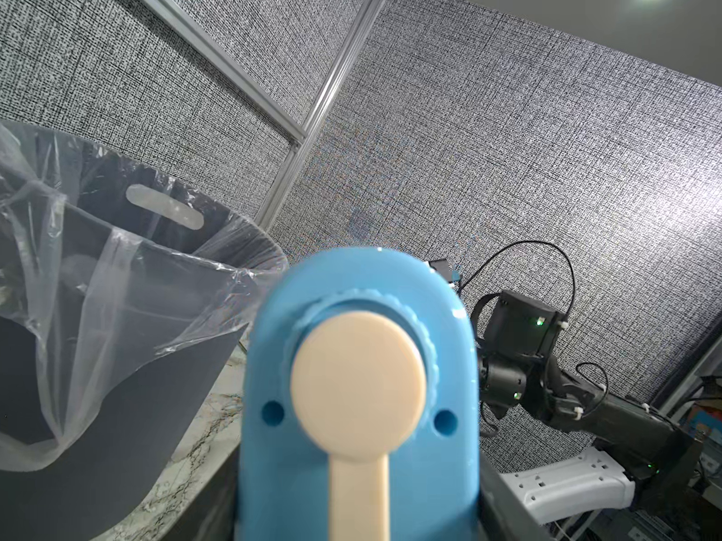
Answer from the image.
Tell me how far it is between the point at 106,102 and the point at 506,428. (Unit: mm) Leave out the unit.
Answer:
954
What's the depth to the point at 85,179, in mm? Leave out the unit.
Answer:
296
Find the distance between the point at 85,179 and the point at 533,130. (Unit: mm) Leave out the unit.
Answer:
791
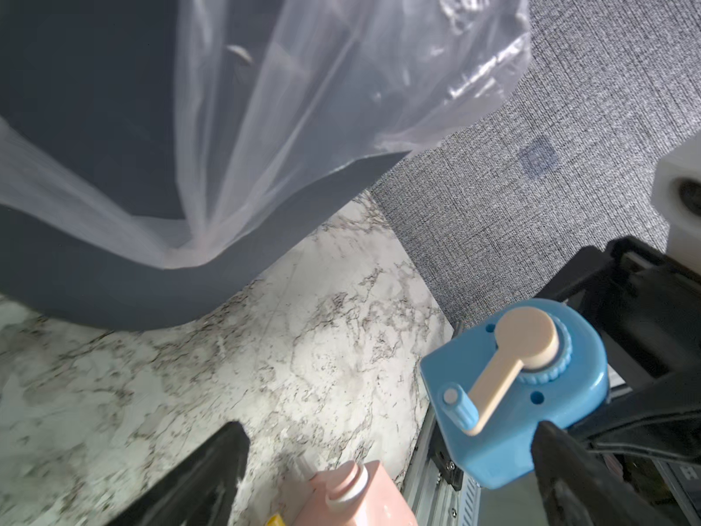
Tell me how far it is between the point at 496,462 and the point at 202,352. (Unit: mm) Leave out the unit.
Answer:
223
What's the depth to the point at 557,46, in mm? Leave out the unit.
Answer:
519
Find the distance between the point at 62,505 and the point at 590,20. (Unit: mm) Leave out the unit.
Answer:
844
